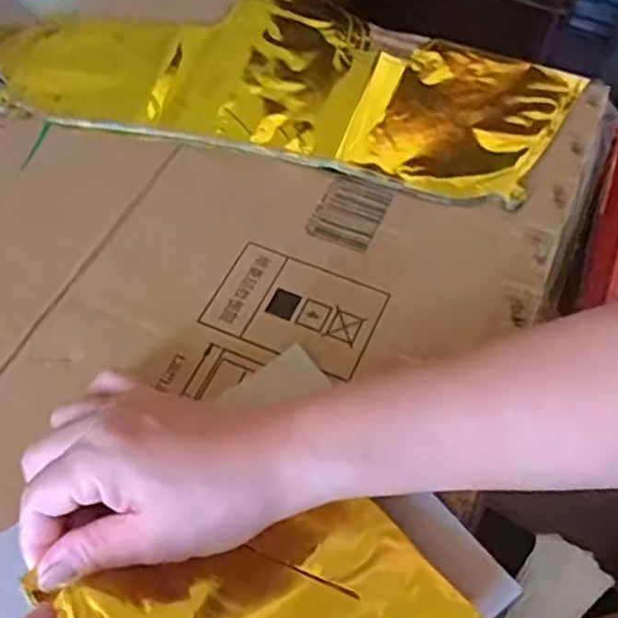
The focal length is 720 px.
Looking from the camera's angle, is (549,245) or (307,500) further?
(549,245)

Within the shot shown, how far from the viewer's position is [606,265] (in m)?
0.822

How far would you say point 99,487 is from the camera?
0.909 feet

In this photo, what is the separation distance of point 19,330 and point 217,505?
0.579 feet

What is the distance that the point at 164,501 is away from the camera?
272mm

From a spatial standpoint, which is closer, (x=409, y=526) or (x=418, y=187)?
(x=409, y=526)

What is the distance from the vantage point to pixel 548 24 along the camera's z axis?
2155 millimetres

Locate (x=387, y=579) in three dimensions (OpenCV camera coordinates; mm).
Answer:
(33, 114, 296)

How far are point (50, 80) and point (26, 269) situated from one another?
16.8 centimetres

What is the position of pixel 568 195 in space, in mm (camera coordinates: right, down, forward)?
(169, -73, 478)

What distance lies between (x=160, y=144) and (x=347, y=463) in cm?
28.1

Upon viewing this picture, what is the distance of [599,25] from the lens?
213.1cm

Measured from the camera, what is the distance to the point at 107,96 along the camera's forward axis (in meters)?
0.518

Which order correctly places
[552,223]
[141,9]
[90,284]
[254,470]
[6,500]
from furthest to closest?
[141,9], [552,223], [90,284], [6,500], [254,470]

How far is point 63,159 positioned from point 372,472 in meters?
0.305

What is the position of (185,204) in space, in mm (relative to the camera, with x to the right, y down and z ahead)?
(-76, -64, 451)

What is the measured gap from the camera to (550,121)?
0.530 metres

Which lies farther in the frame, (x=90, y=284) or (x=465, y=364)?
(x=90, y=284)

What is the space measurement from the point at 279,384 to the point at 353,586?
0.113 meters

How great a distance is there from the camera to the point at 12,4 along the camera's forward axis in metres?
0.578

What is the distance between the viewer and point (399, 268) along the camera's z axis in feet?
1.409

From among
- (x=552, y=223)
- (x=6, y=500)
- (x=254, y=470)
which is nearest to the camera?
(x=254, y=470)

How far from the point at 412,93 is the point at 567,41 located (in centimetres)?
187.8
